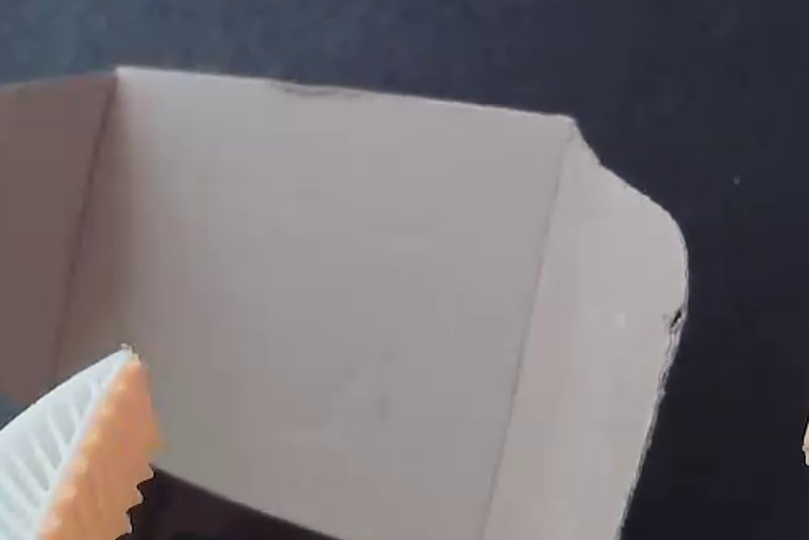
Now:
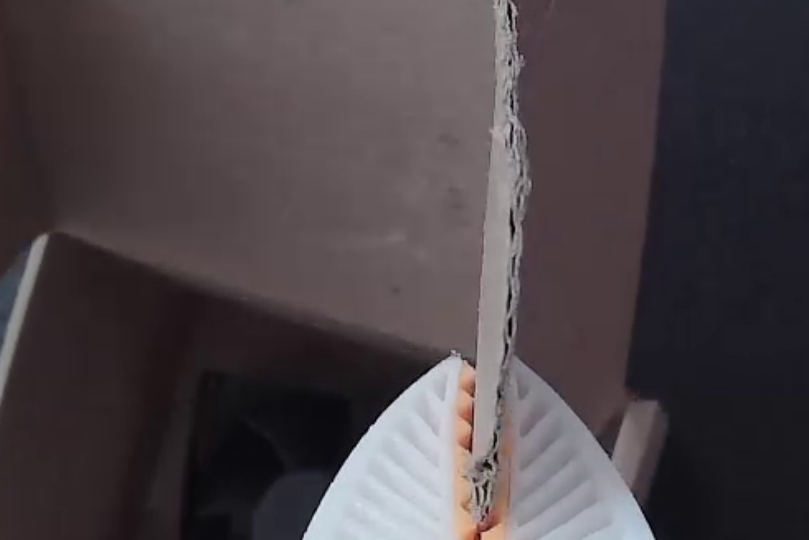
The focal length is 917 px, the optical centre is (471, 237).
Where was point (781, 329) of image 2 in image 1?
[656, 498]
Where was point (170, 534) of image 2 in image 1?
out of view
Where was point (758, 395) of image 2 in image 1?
out of view
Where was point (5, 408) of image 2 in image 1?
out of view
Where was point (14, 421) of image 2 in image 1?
out of view
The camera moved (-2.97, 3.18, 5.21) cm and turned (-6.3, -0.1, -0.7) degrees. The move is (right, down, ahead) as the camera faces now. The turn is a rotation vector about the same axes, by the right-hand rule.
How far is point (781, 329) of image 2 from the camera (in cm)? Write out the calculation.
In image 1: (656, 498)
Lens distortion: too large to triangulate
Depth ≈ 26.4 cm
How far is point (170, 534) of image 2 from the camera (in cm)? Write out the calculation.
In image 1: out of view, so can't triangulate
Depth ≈ 29.4 cm
